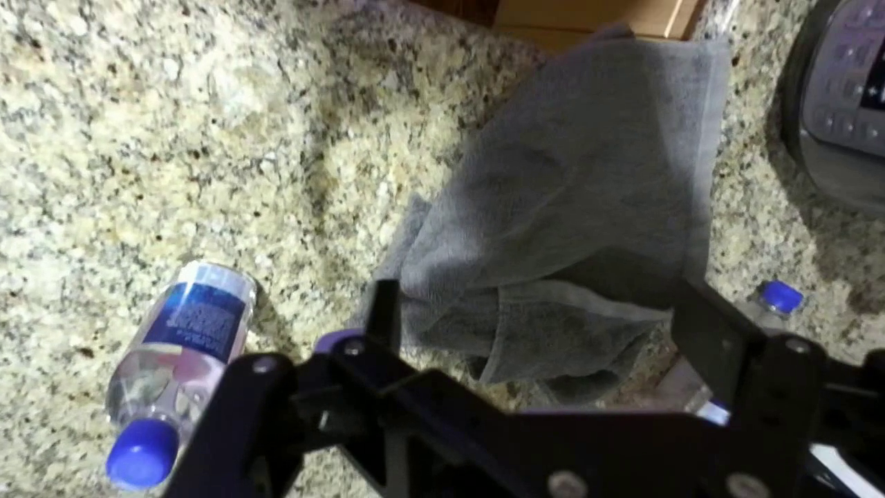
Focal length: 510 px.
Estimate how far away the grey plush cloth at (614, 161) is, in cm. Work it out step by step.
True size ≈ 31.9 cm
Edge pixels: (467, 355), (706, 42)
Size in pixels = sqrt((706 - 467)^2 + (355 - 42)^2) = 394 px
Distance = focal length * true size / size in pixels = 510 * 31.9 / 394 = 41.3 cm
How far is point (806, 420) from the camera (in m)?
0.09
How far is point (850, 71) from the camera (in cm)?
34.2
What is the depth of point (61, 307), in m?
0.39
